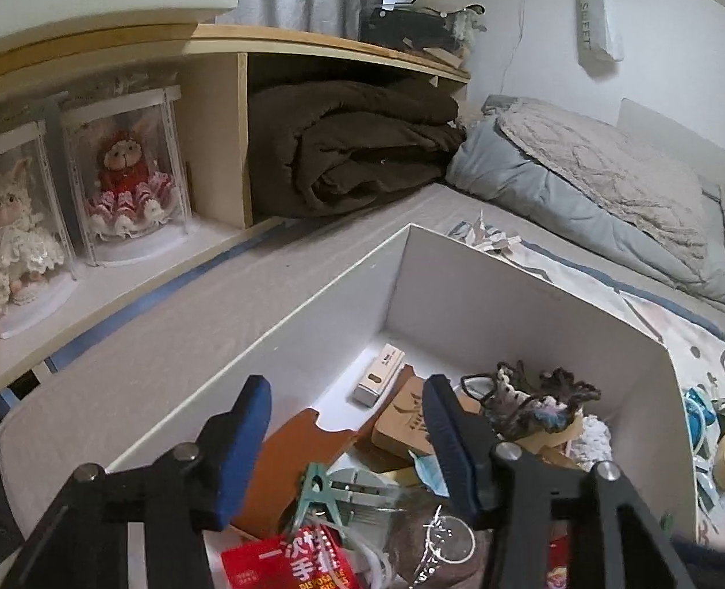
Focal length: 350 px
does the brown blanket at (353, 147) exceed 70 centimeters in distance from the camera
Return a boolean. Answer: false
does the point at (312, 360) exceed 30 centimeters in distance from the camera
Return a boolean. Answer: false
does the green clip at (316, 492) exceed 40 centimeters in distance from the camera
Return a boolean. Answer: false
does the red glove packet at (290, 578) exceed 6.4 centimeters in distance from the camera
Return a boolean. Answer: true
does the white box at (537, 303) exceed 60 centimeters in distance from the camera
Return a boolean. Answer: false
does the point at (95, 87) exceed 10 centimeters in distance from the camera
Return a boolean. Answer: true
